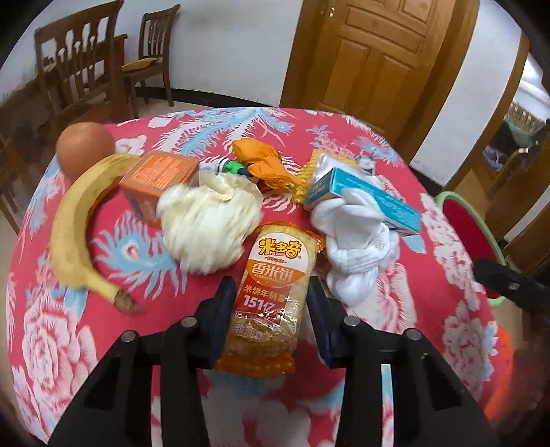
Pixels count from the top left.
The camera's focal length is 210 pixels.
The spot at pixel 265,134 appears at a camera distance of 26.4 centimetres.
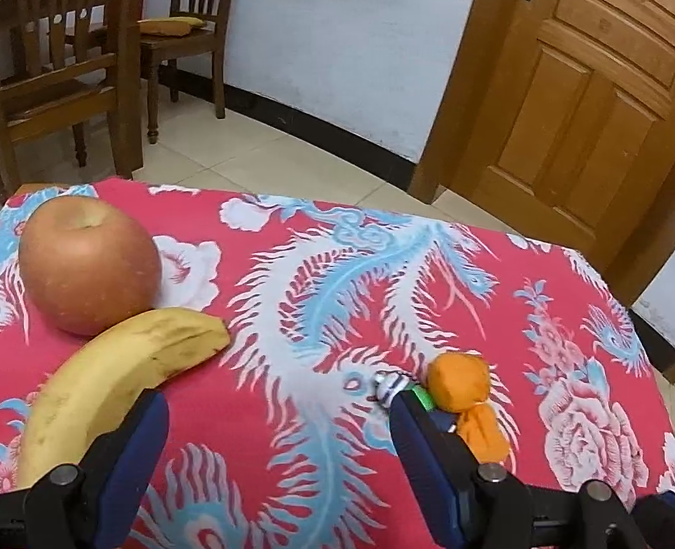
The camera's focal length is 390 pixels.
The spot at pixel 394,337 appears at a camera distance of 23.3 centimetres.
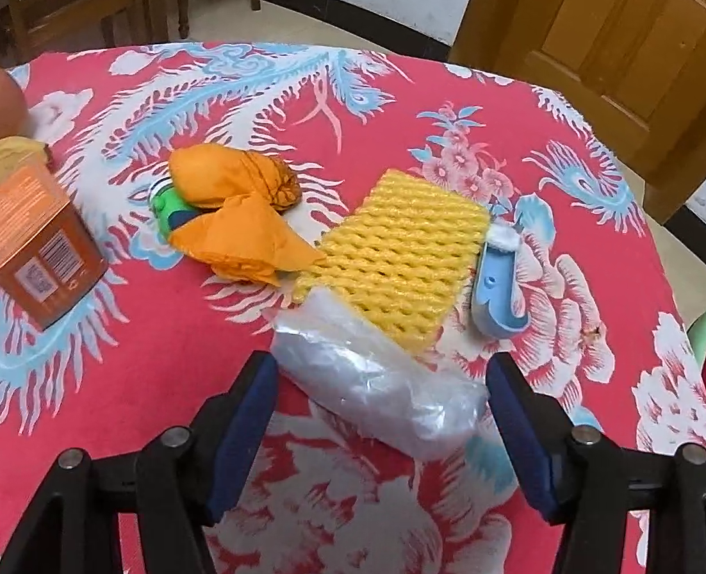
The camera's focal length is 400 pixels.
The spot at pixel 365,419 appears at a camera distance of 12.0 centimetres.
